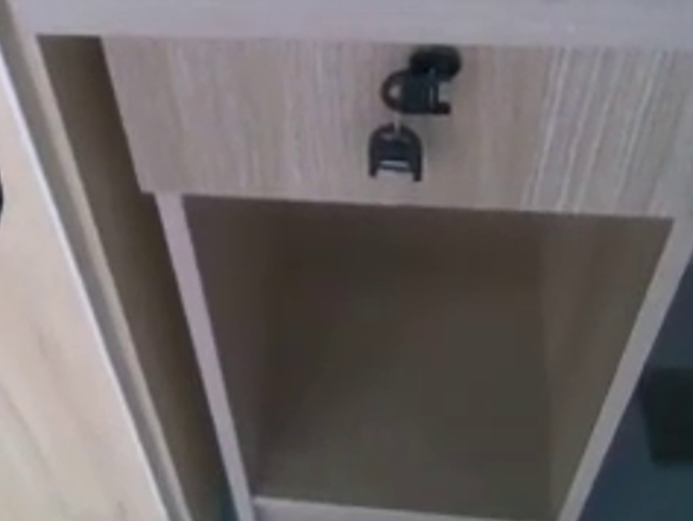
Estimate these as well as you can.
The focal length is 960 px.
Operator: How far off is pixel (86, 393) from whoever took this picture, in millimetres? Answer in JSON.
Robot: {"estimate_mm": 627}
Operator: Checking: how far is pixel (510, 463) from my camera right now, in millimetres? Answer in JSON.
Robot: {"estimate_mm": 865}
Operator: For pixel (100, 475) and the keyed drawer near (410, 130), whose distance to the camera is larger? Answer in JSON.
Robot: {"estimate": "pixel (100, 475)"}
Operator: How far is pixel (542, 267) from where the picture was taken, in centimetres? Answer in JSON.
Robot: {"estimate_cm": 95.1}
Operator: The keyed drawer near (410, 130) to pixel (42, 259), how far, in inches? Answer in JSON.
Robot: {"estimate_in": 8.8}
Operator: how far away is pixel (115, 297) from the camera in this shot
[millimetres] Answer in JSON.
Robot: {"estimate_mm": 556}
